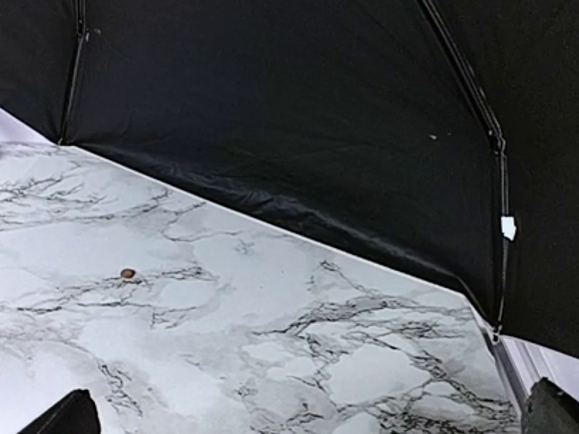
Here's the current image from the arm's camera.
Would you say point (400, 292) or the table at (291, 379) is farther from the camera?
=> point (400, 292)
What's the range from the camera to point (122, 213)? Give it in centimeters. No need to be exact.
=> 37 cm
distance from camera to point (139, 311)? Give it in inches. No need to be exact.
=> 11 in
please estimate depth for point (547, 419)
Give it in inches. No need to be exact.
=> 3 in
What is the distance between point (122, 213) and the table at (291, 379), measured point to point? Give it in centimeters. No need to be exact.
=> 20 cm
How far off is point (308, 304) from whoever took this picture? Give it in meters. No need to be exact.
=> 0.30 m
